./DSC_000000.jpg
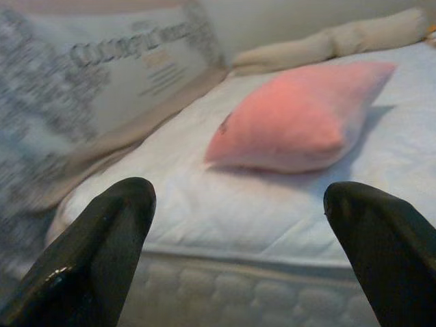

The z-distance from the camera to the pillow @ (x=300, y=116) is 43cm.
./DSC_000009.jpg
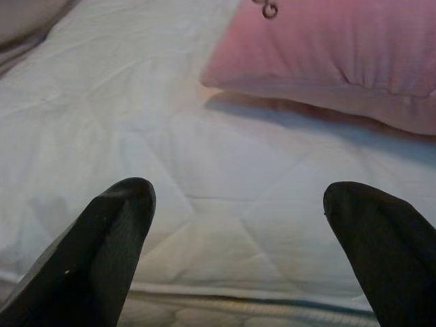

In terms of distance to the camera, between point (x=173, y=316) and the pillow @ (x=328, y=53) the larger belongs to point (x=173, y=316).
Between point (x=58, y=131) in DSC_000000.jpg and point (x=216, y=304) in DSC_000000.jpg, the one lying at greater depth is point (x=58, y=131) in DSC_000000.jpg.
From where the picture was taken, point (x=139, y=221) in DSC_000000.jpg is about 9cm away.
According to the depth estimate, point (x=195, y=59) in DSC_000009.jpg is 32cm from the camera.
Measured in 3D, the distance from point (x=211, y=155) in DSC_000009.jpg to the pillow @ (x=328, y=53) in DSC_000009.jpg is 12cm.
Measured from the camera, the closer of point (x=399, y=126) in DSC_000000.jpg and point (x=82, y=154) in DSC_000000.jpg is point (x=399, y=126) in DSC_000000.jpg.
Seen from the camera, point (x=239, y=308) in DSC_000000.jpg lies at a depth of 49cm.
